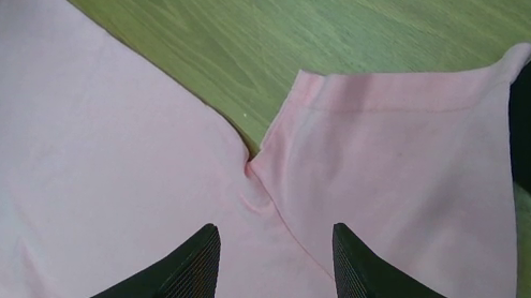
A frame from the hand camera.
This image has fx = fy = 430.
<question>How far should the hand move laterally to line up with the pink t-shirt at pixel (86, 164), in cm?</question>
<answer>left 17.2 cm</answer>
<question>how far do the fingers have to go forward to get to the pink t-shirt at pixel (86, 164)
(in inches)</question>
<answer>6.6 in</answer>
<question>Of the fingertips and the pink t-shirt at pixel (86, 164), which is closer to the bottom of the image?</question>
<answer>the fingertips</answer>
